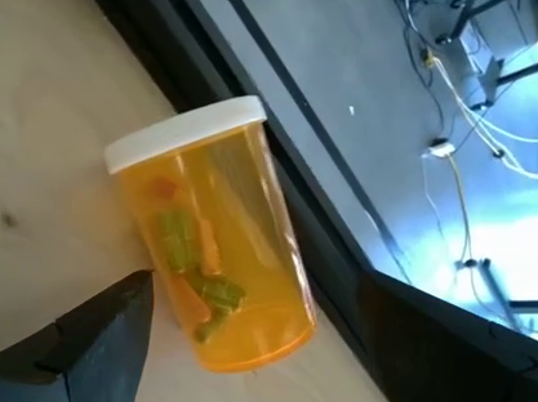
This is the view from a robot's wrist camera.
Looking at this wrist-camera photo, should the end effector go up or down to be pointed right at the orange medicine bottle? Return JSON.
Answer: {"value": "up"}
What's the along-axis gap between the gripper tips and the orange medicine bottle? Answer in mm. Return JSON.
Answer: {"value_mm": 6}
